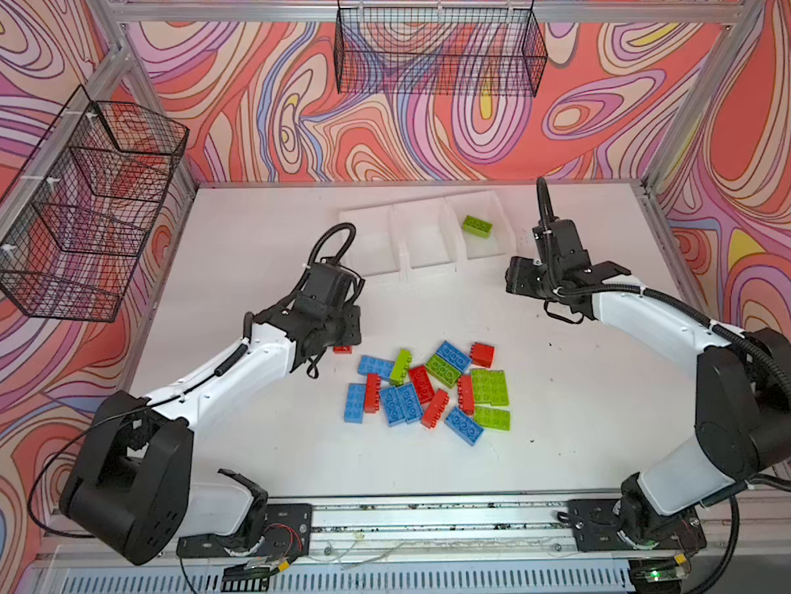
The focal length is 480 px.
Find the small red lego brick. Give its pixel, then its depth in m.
(480, 353), 0.924 m
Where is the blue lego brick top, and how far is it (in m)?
(457, 358), 0.919 m
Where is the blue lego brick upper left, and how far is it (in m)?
(382, 367), 0.905 m
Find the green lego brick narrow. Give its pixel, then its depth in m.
(404, 356), 0.913 m
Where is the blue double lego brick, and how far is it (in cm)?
(400, 404), 85.0 cm
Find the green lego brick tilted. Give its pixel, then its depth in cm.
(449, 374), 89.5 cm
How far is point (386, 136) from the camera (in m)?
1.185
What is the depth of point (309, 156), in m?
1.217
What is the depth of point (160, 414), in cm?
44.5
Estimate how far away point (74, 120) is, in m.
0.798
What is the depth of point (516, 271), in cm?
84.4
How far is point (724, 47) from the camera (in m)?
0.980
